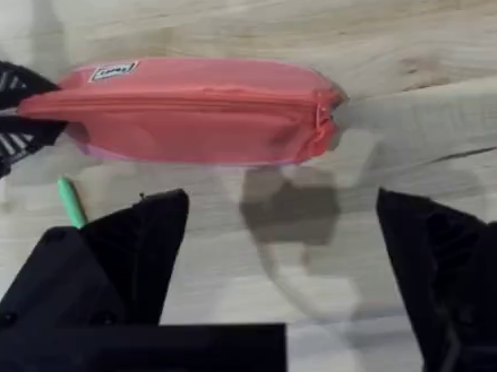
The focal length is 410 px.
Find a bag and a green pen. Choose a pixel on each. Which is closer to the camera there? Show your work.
Bag: at (221, 111), depth ≈ 26.6 cm
Green pen: at (67, 192), depth ≈ 36.3 cm
Comparison: 26.6 < 36.3
Answer: bag
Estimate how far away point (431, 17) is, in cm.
33.4
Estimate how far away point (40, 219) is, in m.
0.373
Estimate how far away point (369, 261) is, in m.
0.342
